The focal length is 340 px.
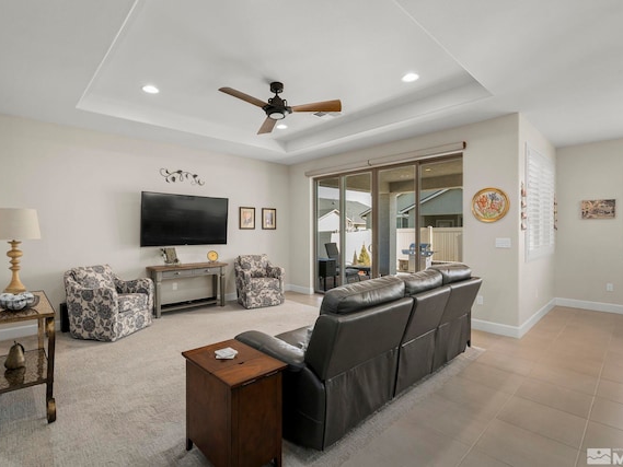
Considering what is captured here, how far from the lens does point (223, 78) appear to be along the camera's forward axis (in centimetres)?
354

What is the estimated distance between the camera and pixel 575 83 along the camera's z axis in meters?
3.28

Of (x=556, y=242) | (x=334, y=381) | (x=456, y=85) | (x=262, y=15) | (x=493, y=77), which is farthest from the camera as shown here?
(x=556, y=242)

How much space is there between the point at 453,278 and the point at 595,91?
2.43 m

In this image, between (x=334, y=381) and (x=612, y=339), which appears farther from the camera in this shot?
(x=612, y=339)

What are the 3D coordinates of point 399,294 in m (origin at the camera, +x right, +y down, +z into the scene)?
(0.59, 0.42, 2.32)

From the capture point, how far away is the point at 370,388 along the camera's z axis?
225 cm

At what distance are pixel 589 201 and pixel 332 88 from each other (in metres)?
4.66

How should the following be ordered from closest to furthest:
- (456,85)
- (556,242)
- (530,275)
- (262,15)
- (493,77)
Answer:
(262,15) < (493,77) < (456,85) < (530,275) < (556,242)

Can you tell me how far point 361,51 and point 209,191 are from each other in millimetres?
3738

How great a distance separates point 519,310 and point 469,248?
92cm

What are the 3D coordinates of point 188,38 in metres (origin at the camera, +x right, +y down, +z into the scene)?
(-1.03, -1.63, 2.81)

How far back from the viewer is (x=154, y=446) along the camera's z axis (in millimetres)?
2043

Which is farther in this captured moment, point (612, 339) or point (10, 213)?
point (612, 339)

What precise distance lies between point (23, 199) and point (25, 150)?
0.61 metres

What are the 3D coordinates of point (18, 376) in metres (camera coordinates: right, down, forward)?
(-2.05, 1.00, 2.31)

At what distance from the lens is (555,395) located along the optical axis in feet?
8.99

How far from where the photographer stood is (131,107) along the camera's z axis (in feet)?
14.0

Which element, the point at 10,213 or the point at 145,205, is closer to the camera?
the point at 10,213

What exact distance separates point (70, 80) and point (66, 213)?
6.65 ft

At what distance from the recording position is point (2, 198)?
13.1 ft

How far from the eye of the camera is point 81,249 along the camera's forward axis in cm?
455

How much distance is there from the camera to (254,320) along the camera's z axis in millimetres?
4844
